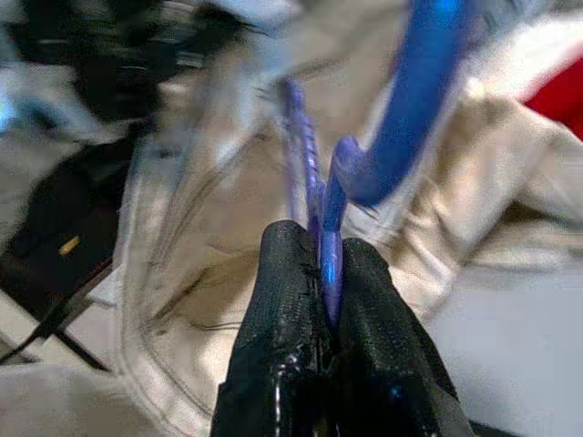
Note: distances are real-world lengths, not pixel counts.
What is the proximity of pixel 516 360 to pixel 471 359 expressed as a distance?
2.7cm

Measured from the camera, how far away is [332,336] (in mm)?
69

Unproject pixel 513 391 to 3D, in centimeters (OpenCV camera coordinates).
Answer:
(13.5, 10.6, 22.2)

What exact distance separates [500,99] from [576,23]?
15.2cm

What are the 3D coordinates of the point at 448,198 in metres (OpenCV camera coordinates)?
(0.113, -0.011, 0.260)

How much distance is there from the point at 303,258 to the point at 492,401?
216mm

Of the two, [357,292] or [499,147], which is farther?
[499,147]

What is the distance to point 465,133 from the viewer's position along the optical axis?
276 mm

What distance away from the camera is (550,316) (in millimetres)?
246

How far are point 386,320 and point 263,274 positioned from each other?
24 millimetres

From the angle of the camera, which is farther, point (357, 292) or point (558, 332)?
point (558, 332)

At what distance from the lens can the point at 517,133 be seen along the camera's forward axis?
0.24 metres

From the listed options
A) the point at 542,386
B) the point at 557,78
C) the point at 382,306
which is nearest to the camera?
the point at 382,306

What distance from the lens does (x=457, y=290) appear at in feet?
0.97

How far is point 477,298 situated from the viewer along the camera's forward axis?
28.2cm

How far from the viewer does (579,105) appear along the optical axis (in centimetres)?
27.6

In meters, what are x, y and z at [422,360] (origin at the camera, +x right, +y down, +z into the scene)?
(0.022, 0.024, 0.060)

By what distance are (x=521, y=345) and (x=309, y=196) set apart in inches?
8.68

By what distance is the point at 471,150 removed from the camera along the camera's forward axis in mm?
255

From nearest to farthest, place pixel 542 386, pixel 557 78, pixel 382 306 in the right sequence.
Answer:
pixel 382 306 < pixel 542 386 < pixel 557 78

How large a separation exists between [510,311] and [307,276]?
0.824 ft

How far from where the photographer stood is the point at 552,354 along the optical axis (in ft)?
0.75
